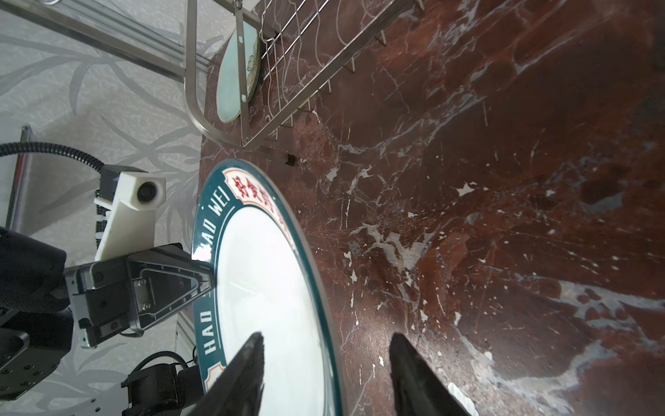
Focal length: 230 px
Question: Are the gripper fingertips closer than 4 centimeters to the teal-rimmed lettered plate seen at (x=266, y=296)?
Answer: no

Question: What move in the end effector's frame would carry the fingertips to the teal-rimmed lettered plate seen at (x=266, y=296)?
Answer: left by 3.9 centimeters, then down by 3.9 centimeters, then forward by 6.1 centimeters

